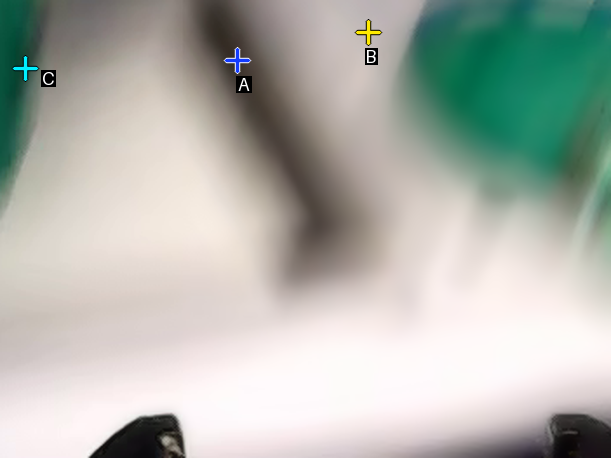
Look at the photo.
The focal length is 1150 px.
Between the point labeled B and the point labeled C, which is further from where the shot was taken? The point labeled B
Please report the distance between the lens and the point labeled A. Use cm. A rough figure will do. 37 cm
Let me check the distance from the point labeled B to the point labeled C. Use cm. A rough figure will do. 14 cm
